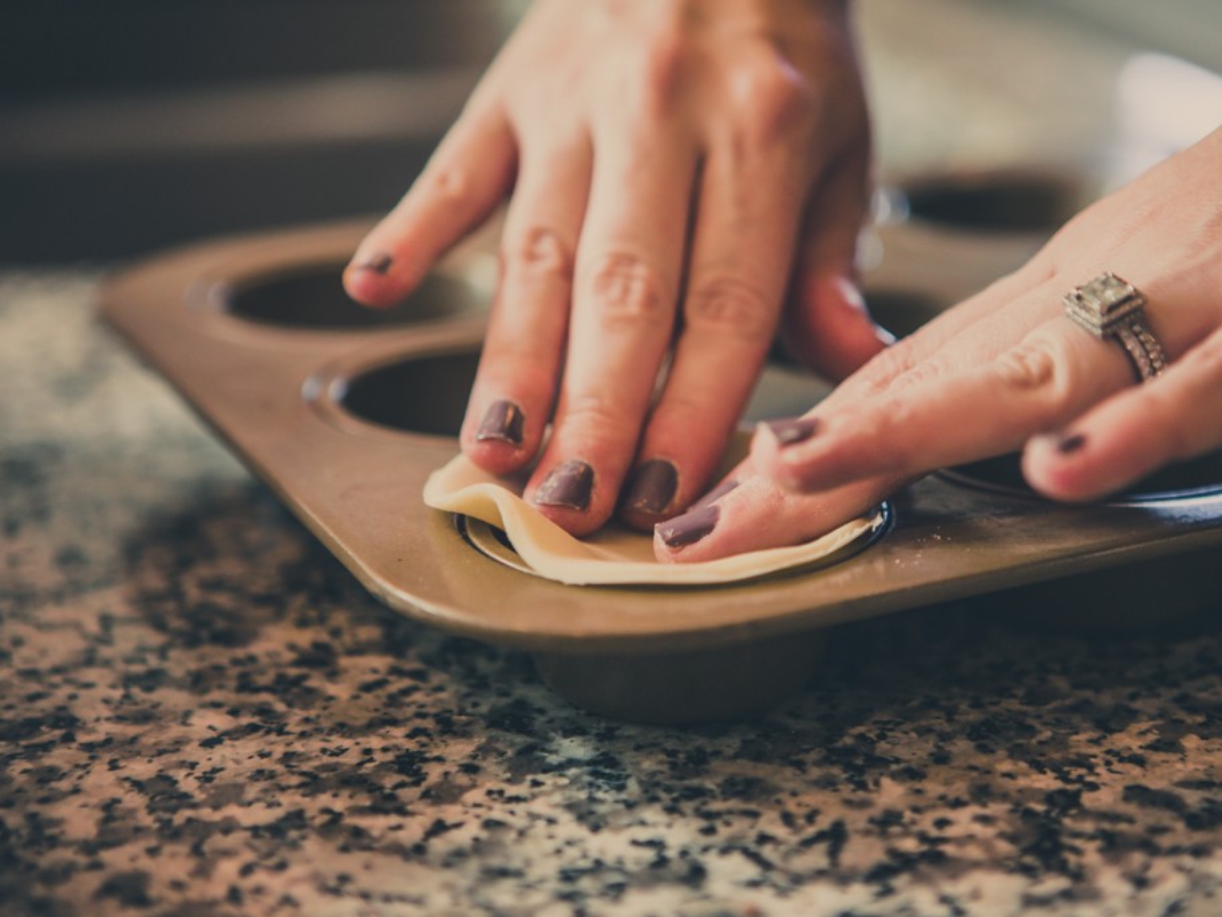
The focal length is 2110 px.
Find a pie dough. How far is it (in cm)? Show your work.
Position in the image: (608, 545)
Edge pixels: (422, 495), (873, 533)
Apparent size = sqrt((873 - 422)^2 + (533 - 495)^2) = 453 px
Physical size ≈ 8.0 cm
Distance from the camera = focal length * physical size / apparent size = 2110 * 8.0 / 453 = 37.3 cm
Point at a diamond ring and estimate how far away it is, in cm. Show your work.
Position in the image: (1116, 320)
Edge pixels: (1083, 284), (1162, 371)
Apparent size = sqrt((1162 - 1083)^2 + (371 - 284)^2) = 118 px
Physical size ≈ 2.1 cm
Distance from the camera = focal length * physical size / apparent size = 2110 * 2.1 / 118 = 37.6 cm
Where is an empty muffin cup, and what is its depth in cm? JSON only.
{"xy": [1174, 475], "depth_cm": 43.0}
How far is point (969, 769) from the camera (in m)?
0.362
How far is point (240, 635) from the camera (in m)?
0.418
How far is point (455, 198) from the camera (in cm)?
48.0
